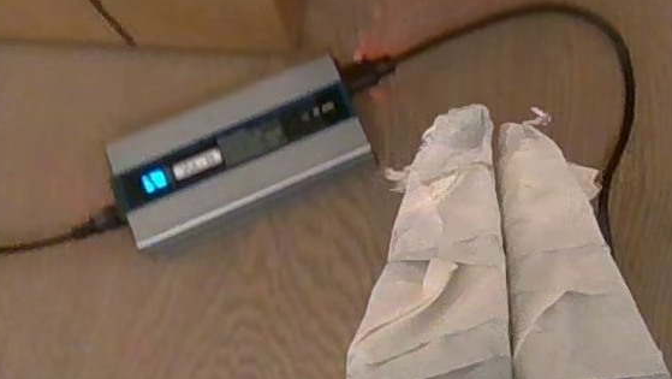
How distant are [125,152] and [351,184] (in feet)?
0.637

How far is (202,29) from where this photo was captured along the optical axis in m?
0.694

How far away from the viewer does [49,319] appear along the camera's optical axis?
70.4 centimetres

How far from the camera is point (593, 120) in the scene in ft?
2.247

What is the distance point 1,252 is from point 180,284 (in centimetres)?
16.7

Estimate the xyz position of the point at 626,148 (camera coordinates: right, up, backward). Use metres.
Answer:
(0.259, 0.037, -0.674)

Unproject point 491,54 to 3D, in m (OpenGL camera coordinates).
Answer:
(0.145, 0.125, -0.714)

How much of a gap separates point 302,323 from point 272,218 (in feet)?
0.316

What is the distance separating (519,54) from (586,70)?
6.2 centimetres

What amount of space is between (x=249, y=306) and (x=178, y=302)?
0.203ft

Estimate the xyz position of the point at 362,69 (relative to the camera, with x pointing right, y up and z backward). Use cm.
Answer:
(2.5, 10.8, -70.0)

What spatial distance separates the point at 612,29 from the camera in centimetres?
70.4

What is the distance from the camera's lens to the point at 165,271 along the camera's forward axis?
27.61 inches

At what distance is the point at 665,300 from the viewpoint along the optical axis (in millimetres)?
636

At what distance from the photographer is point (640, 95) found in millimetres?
685

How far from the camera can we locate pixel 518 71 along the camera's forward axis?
705 millimetres

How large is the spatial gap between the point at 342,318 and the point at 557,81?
288 millimetres

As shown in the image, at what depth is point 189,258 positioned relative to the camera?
2.300ft
